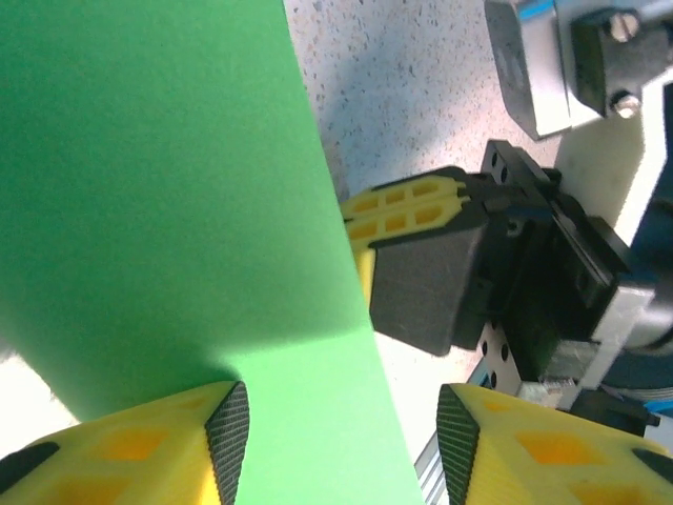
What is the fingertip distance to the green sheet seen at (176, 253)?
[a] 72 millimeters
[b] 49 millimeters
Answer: [b]
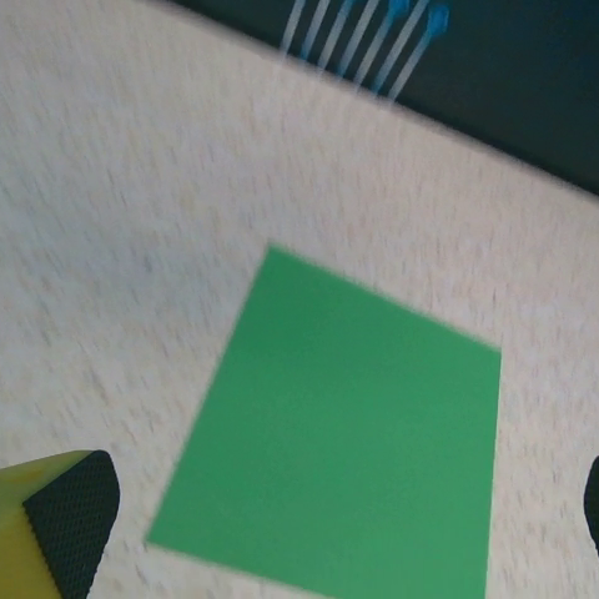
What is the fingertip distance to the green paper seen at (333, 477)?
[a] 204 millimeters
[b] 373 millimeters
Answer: [a]
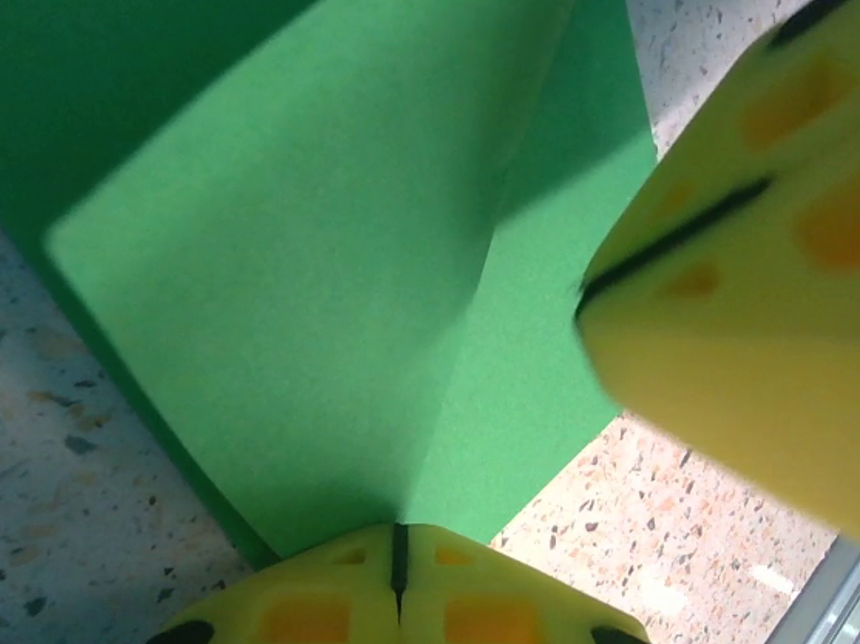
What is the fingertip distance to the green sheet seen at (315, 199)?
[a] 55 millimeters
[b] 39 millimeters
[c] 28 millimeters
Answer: [a]
